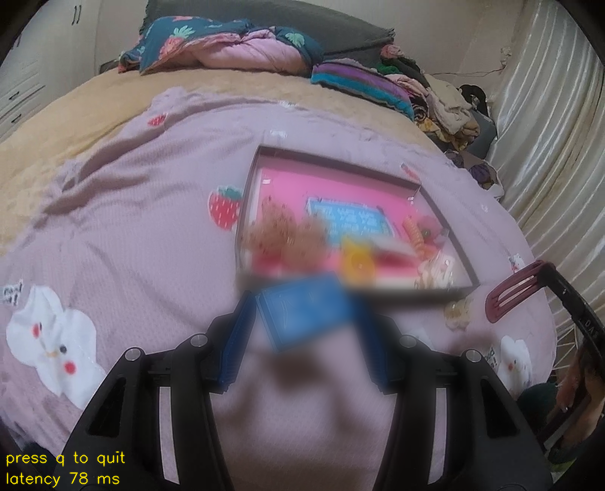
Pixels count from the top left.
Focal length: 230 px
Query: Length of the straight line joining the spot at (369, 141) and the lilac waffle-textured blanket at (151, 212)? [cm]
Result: 52.3 centimeters
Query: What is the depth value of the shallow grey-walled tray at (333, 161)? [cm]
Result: 35.4 centimeters
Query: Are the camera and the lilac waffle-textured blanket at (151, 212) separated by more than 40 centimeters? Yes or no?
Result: No
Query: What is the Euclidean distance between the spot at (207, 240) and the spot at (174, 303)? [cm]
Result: 7.8 centimeters
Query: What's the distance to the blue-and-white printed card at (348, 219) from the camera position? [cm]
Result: 30.8 centimeters
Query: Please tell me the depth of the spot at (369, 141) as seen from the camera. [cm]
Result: 54.8 centimeters
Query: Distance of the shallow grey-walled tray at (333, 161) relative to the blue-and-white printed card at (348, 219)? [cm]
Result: 11.0 centimeters
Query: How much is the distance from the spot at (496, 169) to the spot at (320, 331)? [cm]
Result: 214.8 centimeters
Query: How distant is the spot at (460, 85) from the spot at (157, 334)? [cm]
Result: 263.2 centimeters
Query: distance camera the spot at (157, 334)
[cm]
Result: 15.2 centimeters
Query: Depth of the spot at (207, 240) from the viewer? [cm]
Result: 22.8 centimeters
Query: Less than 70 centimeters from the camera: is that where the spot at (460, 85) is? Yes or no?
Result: No
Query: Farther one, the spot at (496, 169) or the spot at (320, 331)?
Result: The spot at (496, 169)
